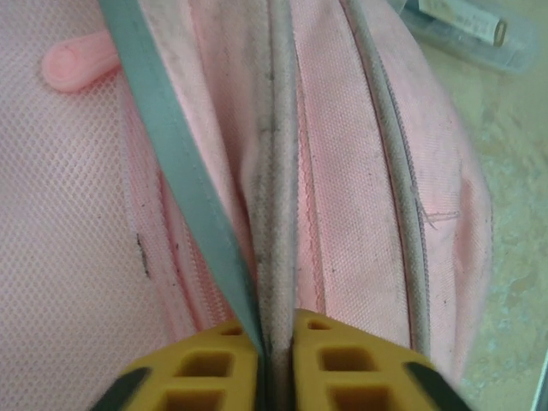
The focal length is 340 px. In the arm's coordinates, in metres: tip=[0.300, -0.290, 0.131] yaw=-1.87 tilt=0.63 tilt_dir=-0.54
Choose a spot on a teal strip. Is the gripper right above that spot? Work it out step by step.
Teal strip: at (163, 116)
Where the gripper would land: (273, 325)
Gap right in the image ≈ -0.029 m
Gap up in the image ≈ 0.049 m
Image right, in the arm's axes = (cos(yaw), sin(yaw)) = (cos(-1.87), sin(-1.87)) = (-0.295, -0.956)
Image up, in the arm's axes = (-sin(yaw), cos(yaw)) = (0.956, -0.295)
Move = gap right · image right + gap up · image up = -0.029 · (-0.295, -0.956) + 0.049 · (0.956, -0.295) = (0.055, 0.013) m
New position = tip + move = (0.300, -0.290) + (0.055, 0.013) = (0.355, -0.277) m
Length of the move = √(0.055² + 0.013²) = 0.057 m
Lined up (within 0.02 m)? 0.057 ≥ 0.02, so no
